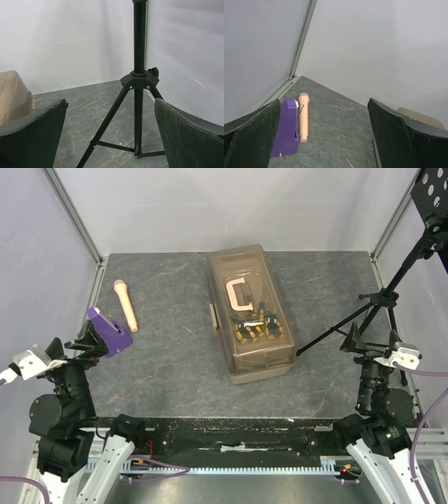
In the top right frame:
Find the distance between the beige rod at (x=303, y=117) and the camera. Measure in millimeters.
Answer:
588 mm
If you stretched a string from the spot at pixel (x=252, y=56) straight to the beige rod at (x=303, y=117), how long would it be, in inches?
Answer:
11.3 in
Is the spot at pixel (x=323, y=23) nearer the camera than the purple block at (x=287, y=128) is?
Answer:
No
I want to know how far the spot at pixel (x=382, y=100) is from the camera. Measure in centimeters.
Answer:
83.5 cm
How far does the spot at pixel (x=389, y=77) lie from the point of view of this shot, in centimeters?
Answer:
77.4 cm
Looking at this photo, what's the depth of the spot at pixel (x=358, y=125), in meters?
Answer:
0.722 m
